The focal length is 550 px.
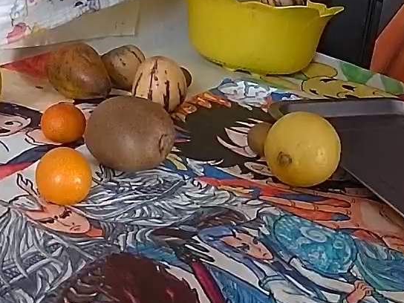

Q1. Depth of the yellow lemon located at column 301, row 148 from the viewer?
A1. 37.1 centimetres

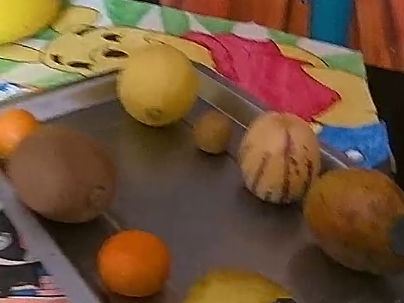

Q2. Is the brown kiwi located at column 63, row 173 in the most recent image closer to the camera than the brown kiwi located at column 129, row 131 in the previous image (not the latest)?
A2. yep

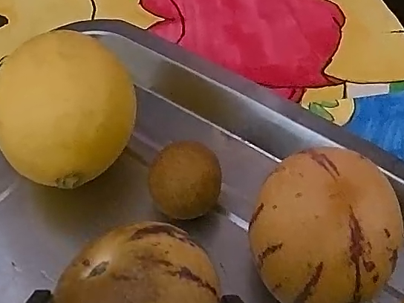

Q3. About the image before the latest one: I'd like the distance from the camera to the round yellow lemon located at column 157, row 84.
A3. 36.8 centimetres

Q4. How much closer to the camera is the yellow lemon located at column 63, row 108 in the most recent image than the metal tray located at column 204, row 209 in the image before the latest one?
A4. 13.2 centimetres

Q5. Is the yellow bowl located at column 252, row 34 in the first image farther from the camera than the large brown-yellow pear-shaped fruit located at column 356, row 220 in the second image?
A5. yep

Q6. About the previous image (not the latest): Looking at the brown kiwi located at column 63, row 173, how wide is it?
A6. 5.9 centimetres

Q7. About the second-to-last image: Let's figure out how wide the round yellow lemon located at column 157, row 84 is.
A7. 5.6 centimetres

